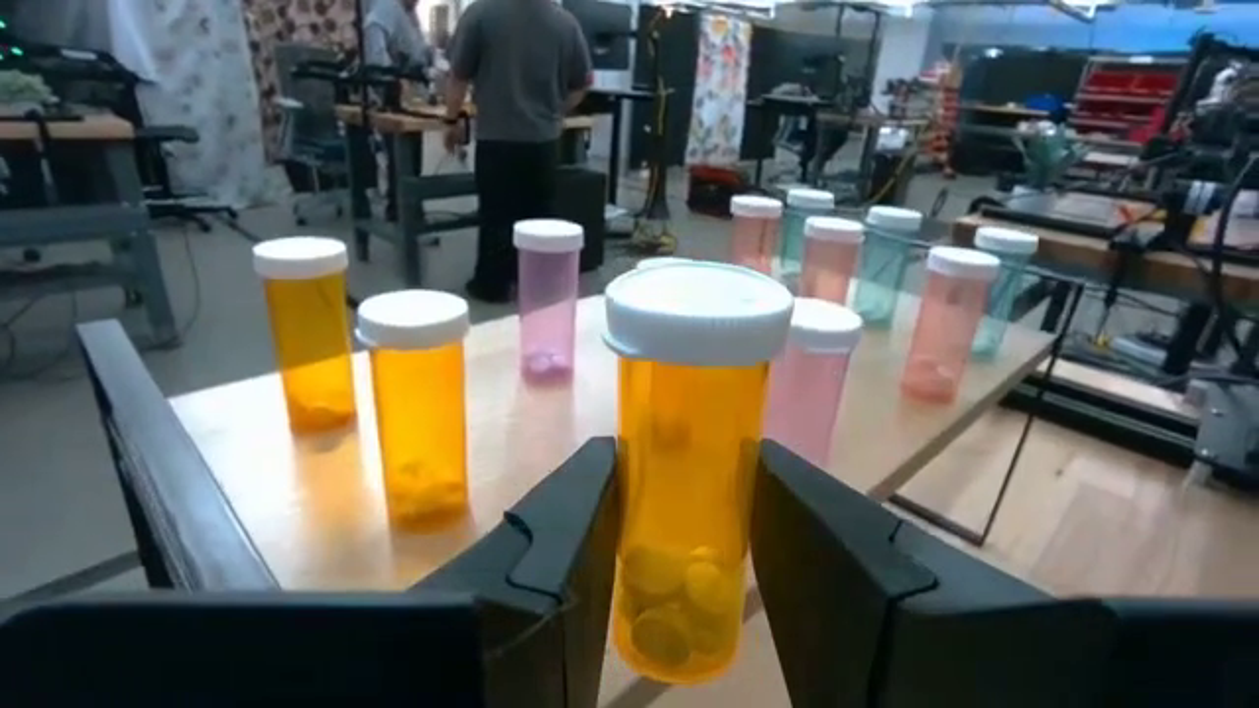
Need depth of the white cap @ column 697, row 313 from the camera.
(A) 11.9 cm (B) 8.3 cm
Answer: B
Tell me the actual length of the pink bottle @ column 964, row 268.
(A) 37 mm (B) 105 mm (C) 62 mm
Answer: C
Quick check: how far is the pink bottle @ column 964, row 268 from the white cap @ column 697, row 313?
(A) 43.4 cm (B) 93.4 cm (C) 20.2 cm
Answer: C
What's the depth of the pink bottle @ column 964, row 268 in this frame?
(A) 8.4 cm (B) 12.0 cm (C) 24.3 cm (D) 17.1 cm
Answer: C
